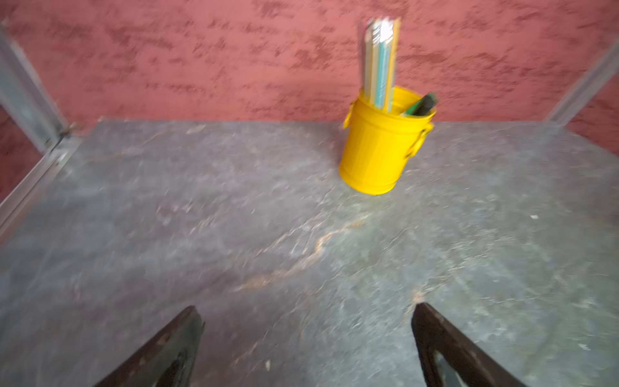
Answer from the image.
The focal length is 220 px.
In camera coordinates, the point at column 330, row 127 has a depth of 0.450 metres.
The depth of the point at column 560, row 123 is 0.644 metres.
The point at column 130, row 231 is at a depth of 0.236 metres.
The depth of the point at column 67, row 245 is 0.218 metres.
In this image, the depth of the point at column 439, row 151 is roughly 0.439 metres.
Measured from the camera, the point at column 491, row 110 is 0.577 metres away.
